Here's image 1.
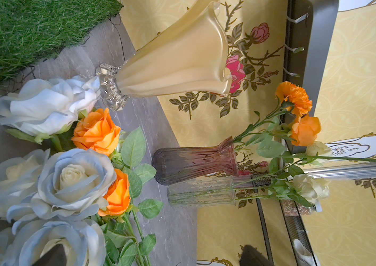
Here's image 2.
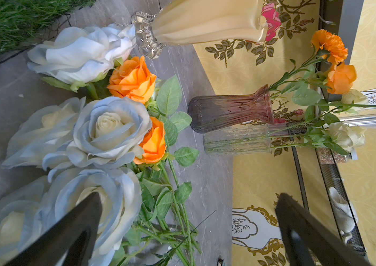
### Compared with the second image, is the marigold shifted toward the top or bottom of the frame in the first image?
Bottom.

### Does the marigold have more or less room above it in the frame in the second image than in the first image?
Less.

